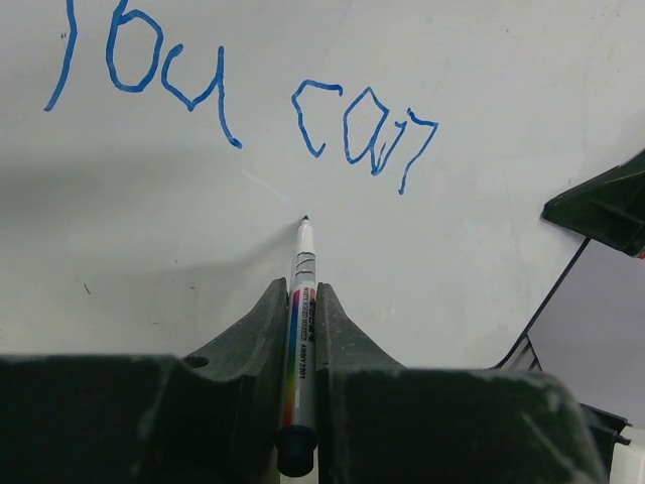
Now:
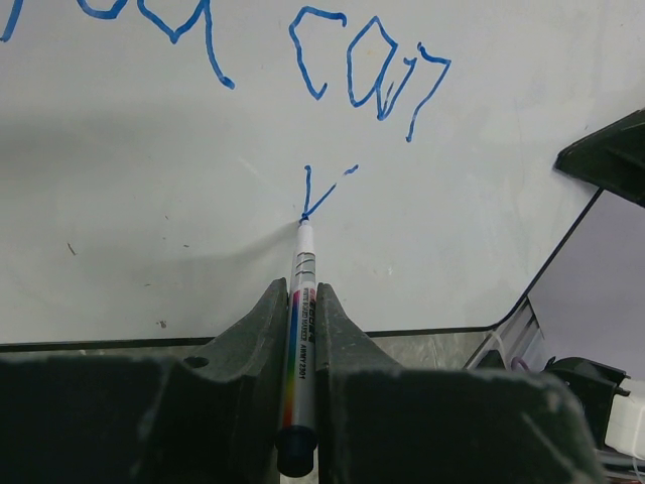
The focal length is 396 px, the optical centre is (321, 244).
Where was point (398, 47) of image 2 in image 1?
[390, 113]
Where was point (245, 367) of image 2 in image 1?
on the gripper
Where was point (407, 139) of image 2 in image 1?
[400, 192]
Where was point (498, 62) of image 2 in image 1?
[482, 124]
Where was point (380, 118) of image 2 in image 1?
[374, 173]
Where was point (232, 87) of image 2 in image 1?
[240, 147]
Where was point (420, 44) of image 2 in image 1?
[410, 110]
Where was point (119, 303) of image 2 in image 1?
[127, 339]
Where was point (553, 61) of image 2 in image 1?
[534, 123]
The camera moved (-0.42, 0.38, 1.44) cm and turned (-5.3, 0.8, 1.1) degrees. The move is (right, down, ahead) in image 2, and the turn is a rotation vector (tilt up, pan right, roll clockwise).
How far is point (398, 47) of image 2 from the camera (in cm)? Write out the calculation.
In image 1: (390, 113)
Lens distortion: small
Without the rotation = (390, 113) rotated by (5.3, -0.8, -1.1) degrees = (384, 70)
Disparity in y = 70 − 47 = 23 px
Pixels from centre = 70 − 244 = -174 px
Depth = (focal length × move down − pixels from centre × move ahead) / disparity = (396 × 0.38 − (-174) × 1.44) / 23 = (150.48 − (-250.56)) / 23 = 401.04 / 23 = 17.4 cm
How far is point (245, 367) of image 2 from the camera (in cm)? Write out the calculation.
In image 1: it moves with the camera, so can't triangulate
Estimated depth ≈ 7.3 cm
